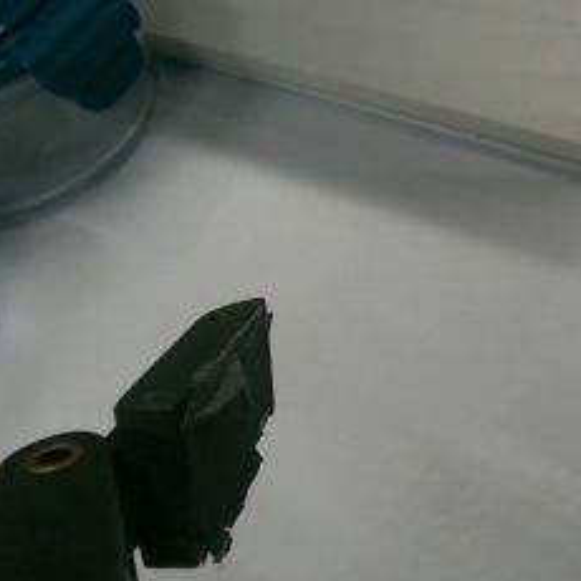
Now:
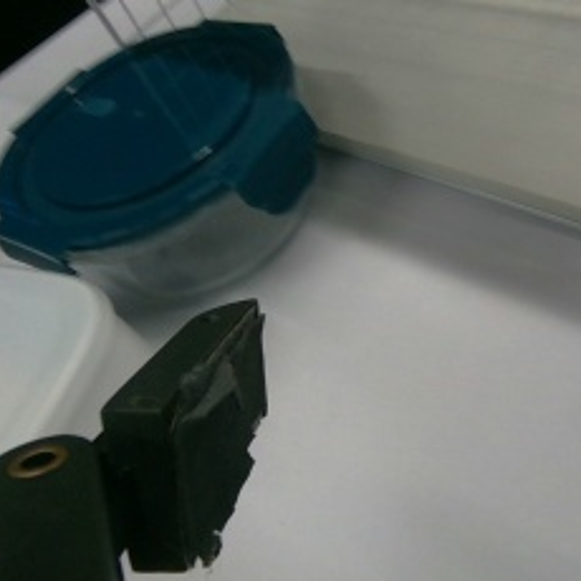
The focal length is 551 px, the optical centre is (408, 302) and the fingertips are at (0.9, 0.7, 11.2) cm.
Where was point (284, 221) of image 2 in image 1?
[112, 127]
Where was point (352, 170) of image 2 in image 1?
[201, 81]
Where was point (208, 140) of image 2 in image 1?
[7, 17]
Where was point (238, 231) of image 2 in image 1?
[60, 139]
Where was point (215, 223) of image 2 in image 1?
[20, 119]
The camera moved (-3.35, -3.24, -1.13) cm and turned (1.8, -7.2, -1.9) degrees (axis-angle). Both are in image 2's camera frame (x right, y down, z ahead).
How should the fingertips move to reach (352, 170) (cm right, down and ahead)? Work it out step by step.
In image 1: (201, 81)
Lens distortion: small
Without the rotation = (201, 81) rotated by (-1.8, 7.2, 1.9) degrees = (285, 103)
Parallax in x = 285 - 352 = -67 px
Pixels from centre = 285 - 408 = -123 px
Depth = (focal length · move right - pixels from centre · move ahead) / parallax = (551 · (-3.35) - (-123) · (-1.13)) / (-67) = (-1845.85 - 138.99) / (-67) = -1984.84 / (-67) = 29.6 cm
Right of the camera = (x - centre x) · depth / focal length = (352 - 408) · 29.6 / 551 = -3.0 cm
Down from the camera = (y - centre y) · depth / focal length = (170 - 302) · 29.6 / 551 = -7.1 cm
From the fingertips = (right, down, depth) - fingertips = (-3.0, -7.1, 29.6) - (0.9, 0.7, 11.2) = (-3.9, -7.8, 18.4) cm
If I closed now, would that point be between the fingertips? no
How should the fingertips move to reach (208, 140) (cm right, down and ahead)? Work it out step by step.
In image 1: (7, 17)
Lens distortion: small
Without the rotation = (7, 17) rotated by (-1.8, 7.2, 1.9) degrees = (118, 48)
Parallax in y = 48 - 140 = -92 px
Pixels from centre = 48 - 302 = -254 px
Depth = (focal length · move down - pixels from centre · move ahead) / parallax = (551 · (-3.24) - (-254) · (-1.13)) / (-92) = (-1785.24 - 287.02) / (-92) = -2072.26 / (-92) = 22.5 cm
Right of the camera = (x - centre x) · depth / focal length = (208 - 408) · 22.5 / 551 = -8.2 cm
Down from the camera = (y - centre y) · depth / focal length = (140 - 302) · 22.5 / 551 = -6.6 cm
From the fingertips = (right, down, depth) - fingertips = (-8.2, -6.6, 22.5) - (0.9, 0.7, 11.2) = (-9.1, -7.3, 11.3) cm
If I closed now, would that point be between the fingertips? no
